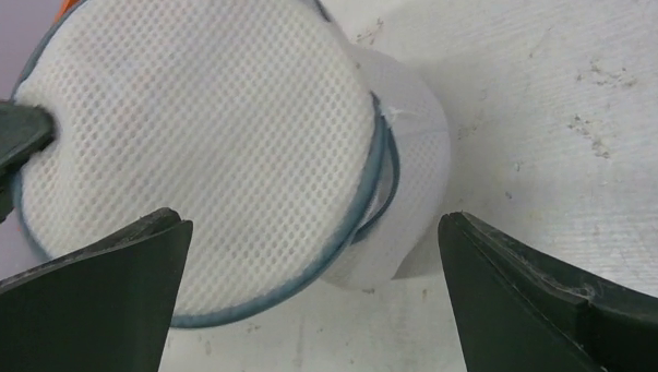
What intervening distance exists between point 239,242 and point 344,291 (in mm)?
143

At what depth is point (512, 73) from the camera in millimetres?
281

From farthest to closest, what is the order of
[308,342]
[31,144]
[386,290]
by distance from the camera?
[308,342], [386,290], [31,144]

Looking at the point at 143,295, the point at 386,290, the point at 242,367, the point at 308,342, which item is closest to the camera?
the point at 143,295

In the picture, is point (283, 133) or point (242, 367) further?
point (242, 367)

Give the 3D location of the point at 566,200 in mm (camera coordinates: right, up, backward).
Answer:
(122, -7, -243)

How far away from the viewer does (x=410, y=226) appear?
0.832 ft

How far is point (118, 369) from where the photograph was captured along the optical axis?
0.102m

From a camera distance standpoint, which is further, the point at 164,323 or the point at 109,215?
the point at 109,215

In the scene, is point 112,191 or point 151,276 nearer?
point 151,276

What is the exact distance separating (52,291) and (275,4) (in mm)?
154

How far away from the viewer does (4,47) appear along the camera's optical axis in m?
0.730

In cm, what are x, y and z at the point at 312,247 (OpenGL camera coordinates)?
(-0.7, -2.5, -19.4)

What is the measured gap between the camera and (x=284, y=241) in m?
0.195

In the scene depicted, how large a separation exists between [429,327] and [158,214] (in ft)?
0.628

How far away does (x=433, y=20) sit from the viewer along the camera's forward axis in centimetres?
33.1

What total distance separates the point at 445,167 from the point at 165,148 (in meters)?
0.155

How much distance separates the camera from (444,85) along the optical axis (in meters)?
0.311

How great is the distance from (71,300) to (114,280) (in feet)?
0.051

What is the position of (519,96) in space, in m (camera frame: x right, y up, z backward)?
(0.111, 0.052, -0.274)

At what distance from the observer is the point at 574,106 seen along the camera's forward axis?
0.252 meters

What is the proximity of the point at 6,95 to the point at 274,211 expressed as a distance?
73.4cm

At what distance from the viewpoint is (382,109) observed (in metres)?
0.206
